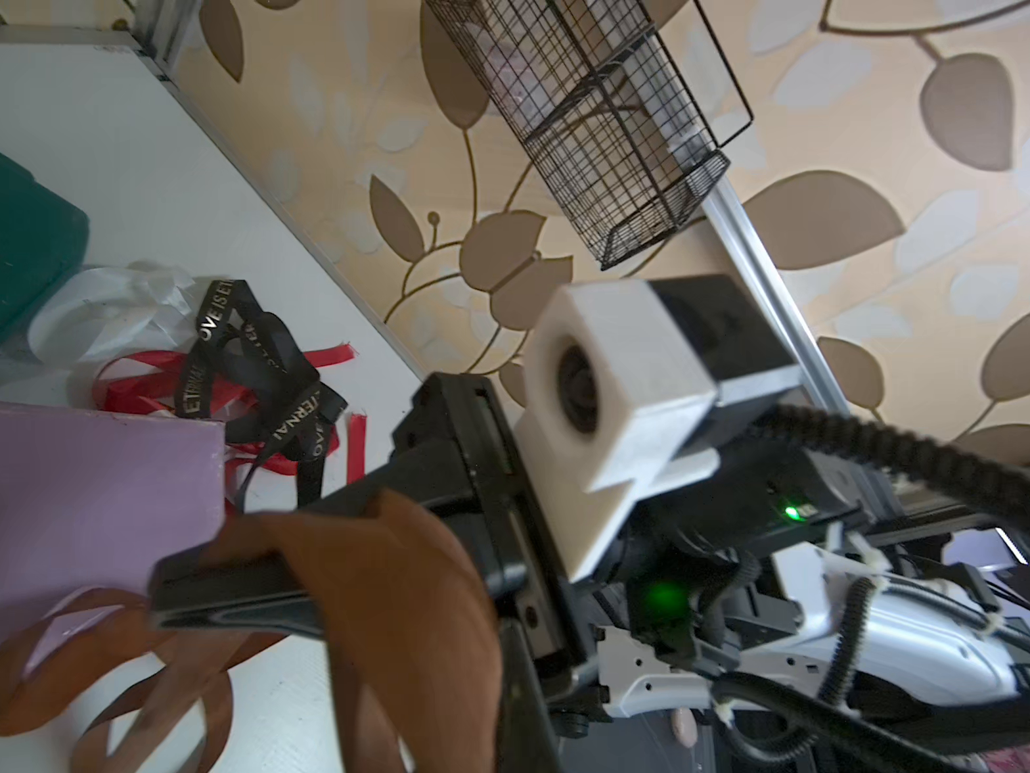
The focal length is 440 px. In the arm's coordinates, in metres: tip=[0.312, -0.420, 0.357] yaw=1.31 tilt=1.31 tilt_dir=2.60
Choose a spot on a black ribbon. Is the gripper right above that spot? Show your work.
Black ribbon: pixel (297, 412)
Spot straight below the gripper: (107, 752)
Gap right in the picture ≈ 0.026 m
Gap up in the picture ≈ 0.235 m
Picture right, in the arm's axes = (cos(yaw), sin(yaw)) = (cos(1.31), sin(1.31)) = (0.258, 0.966)
Picture up, in the arm's axes = (-sin(yaw), cos(yaw)) = (-0.966, 0.258)
Move = gap right * picture right + gap up * picture up = 0.026 * (0.258, 0.966) + 0.235 * (-0.966, 0.258) = (-0.220, 0.086) m
Goal = tip + move = (0.312, -0.420) + (-0.220, 0.086) = (0.092, -0.334) m
Distance to move = sqrt((-0.220)^2 + 0.086^2) = 0.236 m
Lined up (within 0.02 m)? 0.236 >= 0.02, so no
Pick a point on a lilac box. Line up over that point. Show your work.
Lilac box: pixel (56, 497)
Spot straight below the gripper: (107, 752)
Gap right in the picture ≈ -0.088 m
Gap up in the picture ≈ 0.097 m
Picture right, in the arm's axes = (cos(yaw), sin(yaw)) = (cos(1.31), sin(1.31)) = (0.258, 0.966)
Picture up, in the arm's axes = (-sin(yaw), cos(yaw)) = (-0.966, 0.258)
Move = gap right * picture right + gap up * picture up = -0.088 * (0.258, 0.966) + 0.097 * (-0.966, 0.258) = (-0.116, -0.060) m
Goal = tip + move = (0.312, -0.420) + (-0.116, -0.060) = (0.196, -0.480) m
Distance to move = sqrt((-0.116)^2 + (-0.060)^2) = 0.131 m
Lined up already (within 0.02 m)? 0.131 >= 0.02, so no
